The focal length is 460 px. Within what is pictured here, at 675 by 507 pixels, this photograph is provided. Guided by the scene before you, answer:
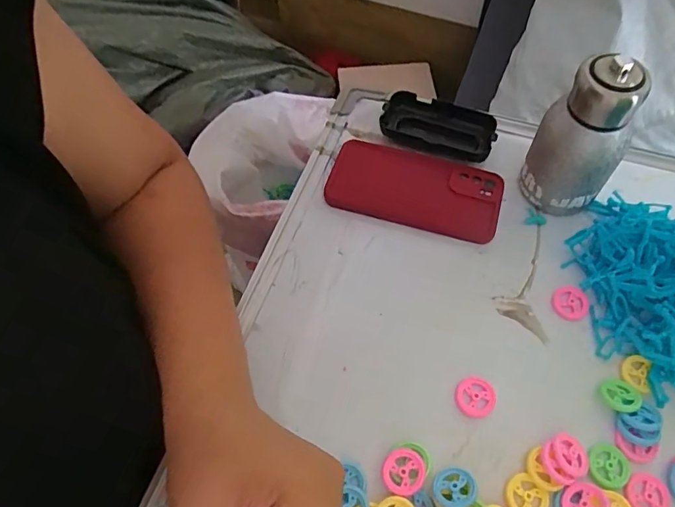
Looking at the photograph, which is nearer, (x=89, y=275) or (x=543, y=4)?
(x=89, y=275)

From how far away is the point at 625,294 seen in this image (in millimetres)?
347

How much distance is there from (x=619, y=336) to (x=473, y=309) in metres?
0.119

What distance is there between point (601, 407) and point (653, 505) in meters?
0.071

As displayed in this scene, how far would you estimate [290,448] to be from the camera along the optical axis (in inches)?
9.03

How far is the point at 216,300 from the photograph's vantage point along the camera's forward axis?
0.330m

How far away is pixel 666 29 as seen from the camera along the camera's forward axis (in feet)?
1.751

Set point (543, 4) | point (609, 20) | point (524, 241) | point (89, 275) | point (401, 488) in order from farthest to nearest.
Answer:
point (543, 4)
point (609, 20)
point (89, 275)
point (524, 241)
point (401, 488)

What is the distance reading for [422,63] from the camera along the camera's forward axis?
115.8cm

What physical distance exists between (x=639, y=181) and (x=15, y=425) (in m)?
0.649

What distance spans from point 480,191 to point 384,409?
0.711 feet

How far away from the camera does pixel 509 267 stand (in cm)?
39.1

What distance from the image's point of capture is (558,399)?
33.1cm

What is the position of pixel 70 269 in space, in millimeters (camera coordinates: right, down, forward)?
(-263, 18, 503)

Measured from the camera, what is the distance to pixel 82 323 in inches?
19.61

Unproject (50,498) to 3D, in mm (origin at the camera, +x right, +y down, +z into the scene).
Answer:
(-255, 223, 442)

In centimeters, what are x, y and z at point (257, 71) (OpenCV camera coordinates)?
(-16.9, -40.0, 108.2)

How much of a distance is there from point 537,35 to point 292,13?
738 millimetres

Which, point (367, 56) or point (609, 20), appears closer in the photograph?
point (609, 20)

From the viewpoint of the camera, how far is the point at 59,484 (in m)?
0.450

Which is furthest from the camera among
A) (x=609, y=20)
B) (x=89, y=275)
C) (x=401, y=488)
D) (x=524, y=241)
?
(x=609, y=20)

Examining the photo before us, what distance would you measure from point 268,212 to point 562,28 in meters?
0.477

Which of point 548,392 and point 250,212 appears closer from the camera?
point 548,392
